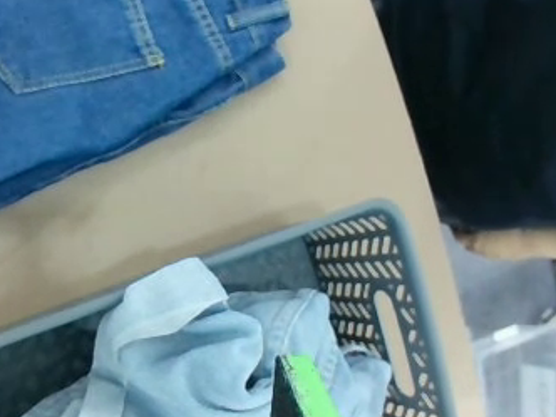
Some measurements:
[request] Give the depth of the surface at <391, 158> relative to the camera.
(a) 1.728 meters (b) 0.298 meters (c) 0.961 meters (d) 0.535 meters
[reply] d
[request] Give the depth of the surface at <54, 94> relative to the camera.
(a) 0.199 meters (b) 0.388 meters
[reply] b
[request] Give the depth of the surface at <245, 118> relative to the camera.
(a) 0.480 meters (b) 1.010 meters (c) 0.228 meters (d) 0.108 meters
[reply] a
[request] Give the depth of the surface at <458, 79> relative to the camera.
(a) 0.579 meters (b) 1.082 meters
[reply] a
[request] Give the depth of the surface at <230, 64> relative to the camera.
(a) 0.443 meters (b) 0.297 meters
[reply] a
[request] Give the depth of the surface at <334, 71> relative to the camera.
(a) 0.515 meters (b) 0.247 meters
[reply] a
